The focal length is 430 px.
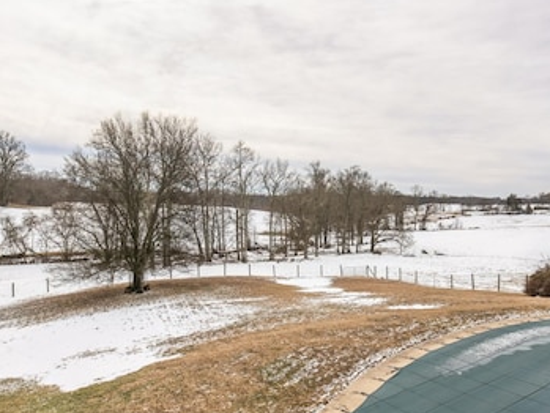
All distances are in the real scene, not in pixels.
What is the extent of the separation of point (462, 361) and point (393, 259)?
33.8 meters

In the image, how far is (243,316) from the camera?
1737 cm

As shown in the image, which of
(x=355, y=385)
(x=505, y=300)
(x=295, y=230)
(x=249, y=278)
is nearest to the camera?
(x=355, y=385)

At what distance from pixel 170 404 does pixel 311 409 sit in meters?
2.67

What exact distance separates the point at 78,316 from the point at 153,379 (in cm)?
1139

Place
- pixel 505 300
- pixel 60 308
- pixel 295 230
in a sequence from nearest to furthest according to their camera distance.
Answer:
pixel 505 300 → pixel 60 308 → pixel 295 230

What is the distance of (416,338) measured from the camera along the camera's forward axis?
10.3 meters

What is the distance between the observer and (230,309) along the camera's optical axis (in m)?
18.9

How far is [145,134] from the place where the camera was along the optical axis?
24873 millimetres

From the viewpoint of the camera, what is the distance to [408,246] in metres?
48.1

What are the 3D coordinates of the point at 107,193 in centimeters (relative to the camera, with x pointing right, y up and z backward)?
(-876, 68, -2398)

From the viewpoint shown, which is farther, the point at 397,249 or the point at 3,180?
the point at 3,180

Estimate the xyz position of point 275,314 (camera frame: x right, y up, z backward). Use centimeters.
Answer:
(10, -430, -1722)

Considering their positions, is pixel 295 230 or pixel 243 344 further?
pixel 295 230

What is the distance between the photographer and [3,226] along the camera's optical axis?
4576 centimetres

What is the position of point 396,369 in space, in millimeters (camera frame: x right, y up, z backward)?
(2441, -3245, -8412)

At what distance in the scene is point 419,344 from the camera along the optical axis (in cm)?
978

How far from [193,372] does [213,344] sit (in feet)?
10.6

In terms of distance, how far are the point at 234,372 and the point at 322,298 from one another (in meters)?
11.6

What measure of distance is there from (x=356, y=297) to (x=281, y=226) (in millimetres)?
35487

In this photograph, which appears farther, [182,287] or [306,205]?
[306,205]

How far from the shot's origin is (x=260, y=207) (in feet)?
252

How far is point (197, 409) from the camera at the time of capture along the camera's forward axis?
7.84 meters
